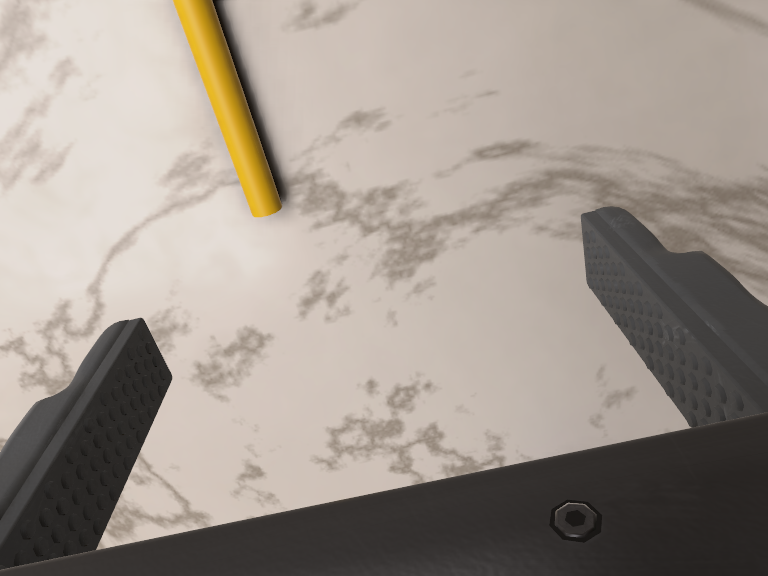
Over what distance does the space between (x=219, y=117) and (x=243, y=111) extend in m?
0.011

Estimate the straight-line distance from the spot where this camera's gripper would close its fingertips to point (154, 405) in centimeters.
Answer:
5.8

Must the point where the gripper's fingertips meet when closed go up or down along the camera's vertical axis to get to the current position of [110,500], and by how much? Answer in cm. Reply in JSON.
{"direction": "down", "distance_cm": 4.0}

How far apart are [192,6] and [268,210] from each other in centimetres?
9.6

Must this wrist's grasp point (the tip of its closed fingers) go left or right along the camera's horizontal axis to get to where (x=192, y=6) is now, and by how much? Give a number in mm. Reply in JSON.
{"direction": "left", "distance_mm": 77}

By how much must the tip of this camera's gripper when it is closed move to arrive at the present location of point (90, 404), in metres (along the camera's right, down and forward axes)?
(-0.055, 0.021, -0.031)

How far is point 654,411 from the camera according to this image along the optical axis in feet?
1.289

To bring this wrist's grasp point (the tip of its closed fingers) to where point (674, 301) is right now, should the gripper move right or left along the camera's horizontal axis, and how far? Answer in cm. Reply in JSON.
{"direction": "right", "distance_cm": 5.5}

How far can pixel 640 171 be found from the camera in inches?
12.42

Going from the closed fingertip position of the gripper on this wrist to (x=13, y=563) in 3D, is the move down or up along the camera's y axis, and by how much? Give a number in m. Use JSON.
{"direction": "down", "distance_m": 0.040}

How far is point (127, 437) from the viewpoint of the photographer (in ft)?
0.434

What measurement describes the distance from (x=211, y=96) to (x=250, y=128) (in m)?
0.022

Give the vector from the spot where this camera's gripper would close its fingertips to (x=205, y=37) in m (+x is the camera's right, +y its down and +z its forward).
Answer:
(-0.073, -0.112, 0.109)

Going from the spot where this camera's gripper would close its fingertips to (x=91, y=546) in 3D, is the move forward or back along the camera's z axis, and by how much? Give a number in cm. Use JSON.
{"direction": "back", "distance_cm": 4.0}

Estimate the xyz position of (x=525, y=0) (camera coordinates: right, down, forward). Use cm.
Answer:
(6.5, -13.1, 27.5)

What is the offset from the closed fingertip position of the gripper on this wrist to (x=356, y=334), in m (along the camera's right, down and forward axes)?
(-0.011, 0.025, 0.203)

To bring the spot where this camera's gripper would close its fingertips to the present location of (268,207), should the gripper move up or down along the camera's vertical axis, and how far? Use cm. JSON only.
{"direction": "up", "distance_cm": 4.3}

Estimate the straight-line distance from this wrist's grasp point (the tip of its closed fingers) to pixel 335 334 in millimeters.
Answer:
205

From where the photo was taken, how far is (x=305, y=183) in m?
0.311

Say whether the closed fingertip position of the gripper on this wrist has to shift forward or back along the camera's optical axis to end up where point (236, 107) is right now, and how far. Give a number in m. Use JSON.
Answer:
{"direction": "forward", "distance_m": 0.125}
